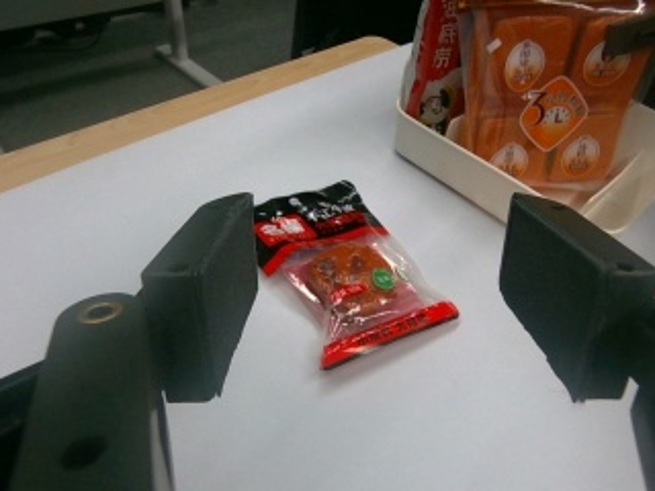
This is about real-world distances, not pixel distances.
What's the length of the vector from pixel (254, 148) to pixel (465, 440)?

About 30.8 centimetres, straight-line.

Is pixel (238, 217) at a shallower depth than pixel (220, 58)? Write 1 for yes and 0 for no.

1

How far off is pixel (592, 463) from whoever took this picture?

Close to 25.3 centimetres.

